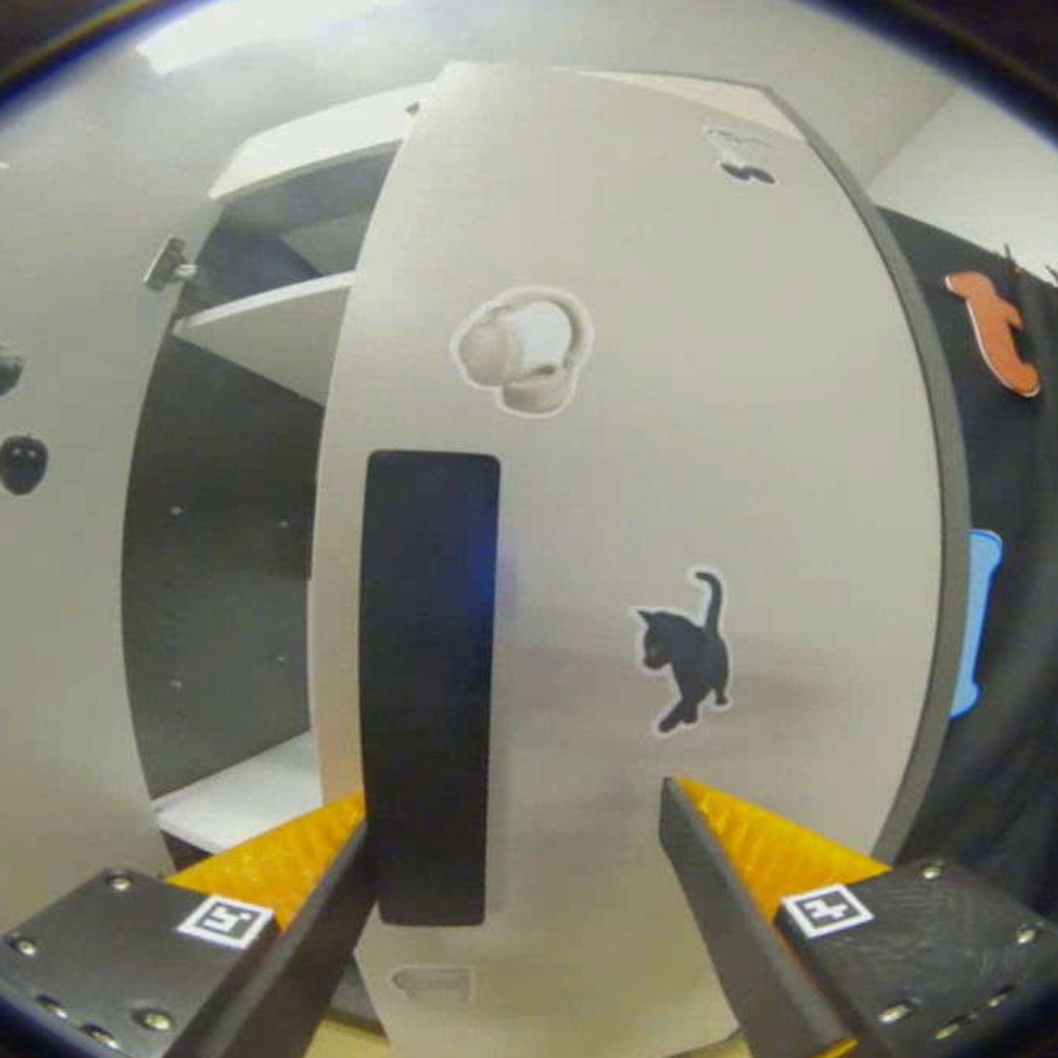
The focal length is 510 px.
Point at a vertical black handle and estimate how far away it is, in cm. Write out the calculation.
Location: (427, 680)
Edge pixels: (361, 686), (491, 691)
Span in pixels = √((491 − 361)² + (691 − 686)²) = 130 px
True span ≈ 3.2 cm
Distance from the camera = focal length × true span ÷ span in pixels = 510 × 3.2 ÷ 130 = 12.6 cm
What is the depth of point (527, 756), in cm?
15.6
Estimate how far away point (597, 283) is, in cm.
15.5
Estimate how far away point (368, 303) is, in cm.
15.0
